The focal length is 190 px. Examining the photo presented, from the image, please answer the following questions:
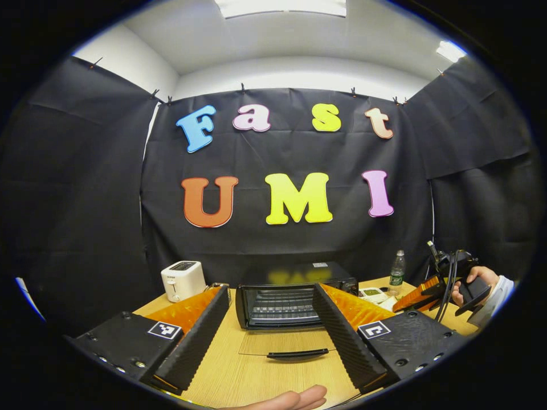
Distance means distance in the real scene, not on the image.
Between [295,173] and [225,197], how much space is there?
37.1 cm

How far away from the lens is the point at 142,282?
0.686 m

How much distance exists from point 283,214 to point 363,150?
622mm

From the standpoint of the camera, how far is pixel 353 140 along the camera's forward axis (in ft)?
3.049

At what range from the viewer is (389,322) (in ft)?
0.192

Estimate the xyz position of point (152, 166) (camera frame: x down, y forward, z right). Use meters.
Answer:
(-0.249, 0.836, -0.676)

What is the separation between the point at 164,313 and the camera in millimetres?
77

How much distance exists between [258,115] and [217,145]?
317mm

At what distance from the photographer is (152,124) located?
0.866 m

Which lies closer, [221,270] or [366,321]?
[366,321]

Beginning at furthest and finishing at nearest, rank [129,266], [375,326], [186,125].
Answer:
1. [186,125]
2. [129,266]
3. [375,326]

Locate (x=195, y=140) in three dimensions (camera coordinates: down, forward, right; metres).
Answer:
(-0.411, 0.899, -0.439)

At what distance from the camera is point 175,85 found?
1.008m

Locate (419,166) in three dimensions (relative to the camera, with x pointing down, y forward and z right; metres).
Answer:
(-0.271, 0.814, 0.880)

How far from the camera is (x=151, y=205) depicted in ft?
2.657

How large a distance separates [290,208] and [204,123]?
750 millimetres

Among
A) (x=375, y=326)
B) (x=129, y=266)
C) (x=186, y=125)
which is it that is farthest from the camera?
(x=186, y=125)

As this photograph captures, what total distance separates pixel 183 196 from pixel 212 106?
0.666m

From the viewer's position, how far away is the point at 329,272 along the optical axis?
46.2 centimetres

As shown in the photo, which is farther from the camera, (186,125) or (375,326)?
(186,125)

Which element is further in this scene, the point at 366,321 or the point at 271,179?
the point at 271,179

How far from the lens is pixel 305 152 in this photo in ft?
3.046

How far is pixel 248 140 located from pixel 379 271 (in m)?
1.056
